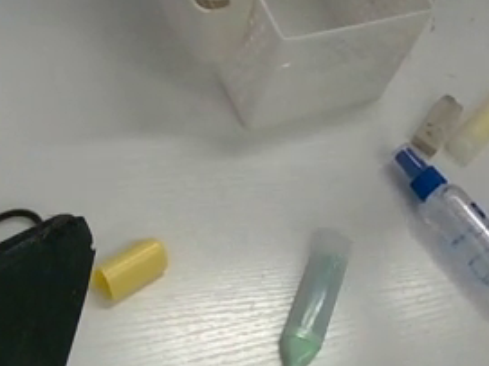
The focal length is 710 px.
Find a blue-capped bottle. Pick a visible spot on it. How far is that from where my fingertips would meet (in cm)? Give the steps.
Where the fingertips would meet: at (296, 228), depth ≈ 14.9 cm
Blue-capped bottle: at (473, 240), depth ≈ 48.0 cm
Ahead = object depth − fingertip depth = 48.0 − 14.9 = 33.1 cm
Right of the fingertips ≈ 10.7 cm
Down from the fingertips ≈ 4.5 cm
Total distance = √(ahead² + right² + down²) = √(33.1² + 10.7² + 4.5²) = 35.1 cm
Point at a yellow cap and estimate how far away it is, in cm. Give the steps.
Pixel: (141, 265)
Edge pixels: (101, 289), (165, 249)
Size in the image = √((165 − 101)² + (289 − 249)²) = 75 px
Physical size ≈ 4.2 cm
Distance = focal length × physical size ÷ size in the image = 710 × 4.2 ÷ 75 = 39.8 cm
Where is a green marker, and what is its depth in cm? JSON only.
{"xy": [309, 316], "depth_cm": 42.5}
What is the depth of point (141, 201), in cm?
44.4
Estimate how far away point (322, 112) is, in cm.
51.7
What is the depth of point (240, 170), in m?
0.48
